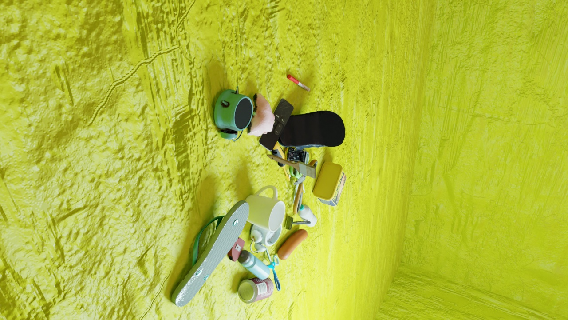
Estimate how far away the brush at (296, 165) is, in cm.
106.2
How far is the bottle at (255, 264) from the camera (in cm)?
109.8
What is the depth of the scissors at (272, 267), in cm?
121.2
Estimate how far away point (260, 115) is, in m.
0.950
